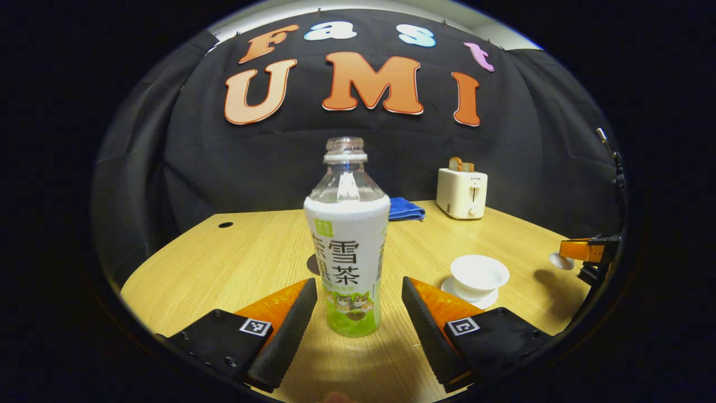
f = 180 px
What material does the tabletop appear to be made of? It appears to be made of wood or a wood-look laminate.
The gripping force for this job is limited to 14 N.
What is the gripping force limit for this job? The gripping force limit is 14 N.
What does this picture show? A fisheye view shows a gripper's two jaws on either side of a labelled plastic bottle on a table, with a white cup, a toaster and a blue cloth nearby and large colourful letters on a black curtain behind.
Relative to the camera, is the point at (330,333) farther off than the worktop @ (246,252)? No
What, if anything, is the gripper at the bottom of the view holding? Nothing; its jaws are open
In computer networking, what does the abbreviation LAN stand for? Local area network
